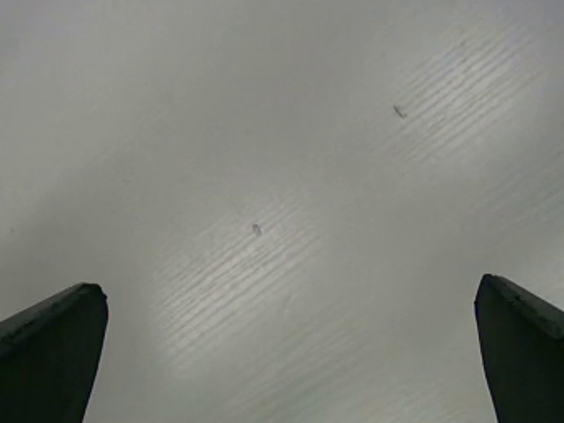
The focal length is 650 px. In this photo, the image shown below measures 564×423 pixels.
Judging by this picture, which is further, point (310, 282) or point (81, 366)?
point (310, 282)

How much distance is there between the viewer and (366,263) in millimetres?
314

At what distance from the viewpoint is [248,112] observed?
328 mm

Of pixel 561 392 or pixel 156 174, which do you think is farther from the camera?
pixel 156 174

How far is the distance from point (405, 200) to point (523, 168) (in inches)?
2.22

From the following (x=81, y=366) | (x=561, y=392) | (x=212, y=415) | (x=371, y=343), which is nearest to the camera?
(x=561, y=392)

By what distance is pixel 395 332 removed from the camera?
0.31 metres

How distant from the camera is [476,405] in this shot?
30.2cm

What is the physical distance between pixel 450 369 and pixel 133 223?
0.581 feet

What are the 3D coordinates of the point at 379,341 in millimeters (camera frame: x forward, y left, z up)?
(313, -48, -63)

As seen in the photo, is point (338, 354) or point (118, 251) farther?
point (118, 251)

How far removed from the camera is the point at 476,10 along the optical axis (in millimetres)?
298

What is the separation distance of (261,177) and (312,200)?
29 millimetres

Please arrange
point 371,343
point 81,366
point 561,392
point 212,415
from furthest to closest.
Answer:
1. point 212,415
2. point 371,343
3. point 81,366
4. point 561,392

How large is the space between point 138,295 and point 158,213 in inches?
1.77

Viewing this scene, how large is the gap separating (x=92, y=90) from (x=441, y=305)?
21.3cm

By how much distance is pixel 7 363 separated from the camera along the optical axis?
10.4cm

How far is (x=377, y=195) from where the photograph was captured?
0.31m

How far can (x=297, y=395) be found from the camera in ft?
1.06

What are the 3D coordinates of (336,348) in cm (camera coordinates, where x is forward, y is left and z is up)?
(31.9, -2.7, -6.7)

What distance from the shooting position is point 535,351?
10.9 cm

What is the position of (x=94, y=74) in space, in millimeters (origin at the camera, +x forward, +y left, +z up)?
(350, 100, 73)

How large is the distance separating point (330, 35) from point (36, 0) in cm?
16.5
